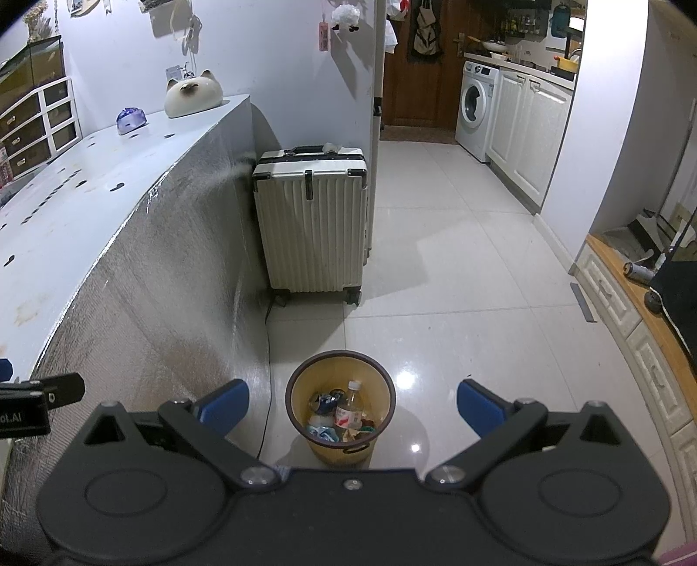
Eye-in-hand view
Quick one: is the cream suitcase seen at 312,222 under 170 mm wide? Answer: no
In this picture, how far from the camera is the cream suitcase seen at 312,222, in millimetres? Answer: 988 mm, roughly.
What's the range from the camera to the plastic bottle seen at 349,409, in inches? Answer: Around 31.8 in.
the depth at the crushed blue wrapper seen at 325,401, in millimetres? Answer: The depth is 811 mm.
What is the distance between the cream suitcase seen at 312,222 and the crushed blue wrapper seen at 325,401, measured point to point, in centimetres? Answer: Estimated: 53.8 cm.
